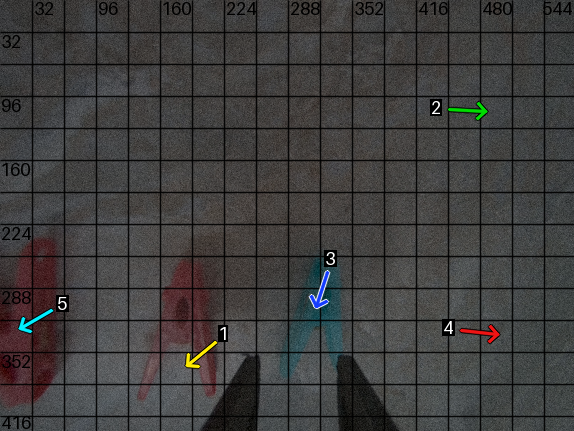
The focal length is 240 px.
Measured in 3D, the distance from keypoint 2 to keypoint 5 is 20.6cm.
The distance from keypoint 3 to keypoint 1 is 6.4cm.
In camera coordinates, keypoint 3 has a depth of 10.3cm.
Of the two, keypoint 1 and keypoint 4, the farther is keypoint 4.
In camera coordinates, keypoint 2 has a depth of 11.4cm.
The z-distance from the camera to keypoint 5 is 8.5cm.
